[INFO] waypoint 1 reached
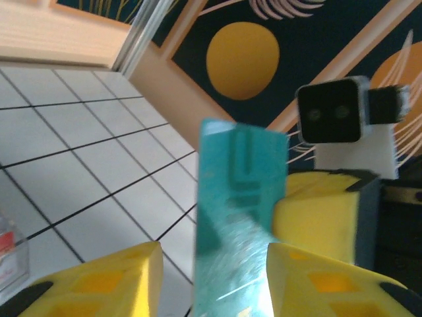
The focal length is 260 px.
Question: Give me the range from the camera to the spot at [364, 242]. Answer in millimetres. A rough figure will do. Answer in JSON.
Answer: {"estimate_mm": 121}

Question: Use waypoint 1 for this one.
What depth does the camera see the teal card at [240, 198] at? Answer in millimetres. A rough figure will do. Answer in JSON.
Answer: {"estimate_mm": 96}

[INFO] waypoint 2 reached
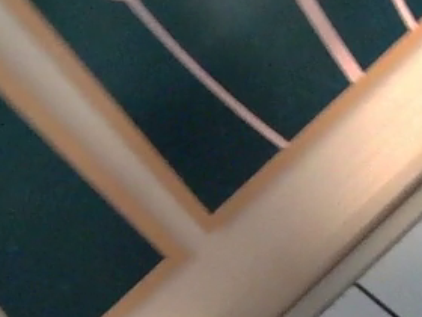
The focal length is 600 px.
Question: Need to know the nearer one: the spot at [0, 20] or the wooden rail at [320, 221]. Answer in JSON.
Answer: {"estimate": "spot at [0, 20]"}

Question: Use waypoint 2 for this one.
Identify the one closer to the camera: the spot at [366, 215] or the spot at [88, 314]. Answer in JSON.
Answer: {"estimate": "spot at [88, 314]"}

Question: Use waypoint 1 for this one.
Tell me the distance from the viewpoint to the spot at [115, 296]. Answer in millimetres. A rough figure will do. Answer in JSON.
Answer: {"estimate_mm": 58}

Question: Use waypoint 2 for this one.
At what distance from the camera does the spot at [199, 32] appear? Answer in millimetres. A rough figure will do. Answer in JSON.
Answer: {"estimate_mm": 367}

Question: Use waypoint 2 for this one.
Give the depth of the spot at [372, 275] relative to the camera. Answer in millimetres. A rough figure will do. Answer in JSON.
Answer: {"estimate_mm": 452}

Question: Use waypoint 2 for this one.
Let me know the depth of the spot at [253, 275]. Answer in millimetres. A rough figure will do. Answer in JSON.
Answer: {"estimate_mm": 457}

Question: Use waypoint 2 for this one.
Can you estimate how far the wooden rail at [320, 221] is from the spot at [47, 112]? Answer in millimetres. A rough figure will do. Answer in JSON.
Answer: {"estimate_mm": 232}

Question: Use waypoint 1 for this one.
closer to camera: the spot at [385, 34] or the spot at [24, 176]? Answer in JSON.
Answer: {"estimate": "spot at [24, 176]"}

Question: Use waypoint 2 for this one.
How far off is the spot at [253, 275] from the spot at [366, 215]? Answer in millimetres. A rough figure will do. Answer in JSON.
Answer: {"estimate_mm": 109}

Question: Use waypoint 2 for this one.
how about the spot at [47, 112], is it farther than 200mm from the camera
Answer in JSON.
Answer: {"estimate": true}

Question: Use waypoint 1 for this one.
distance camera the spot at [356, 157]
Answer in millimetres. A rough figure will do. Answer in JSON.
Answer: {"estimate_mm": 174}

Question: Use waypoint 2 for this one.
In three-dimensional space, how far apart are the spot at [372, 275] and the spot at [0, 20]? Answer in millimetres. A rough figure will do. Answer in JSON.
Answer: {"estimate_mm": 315}

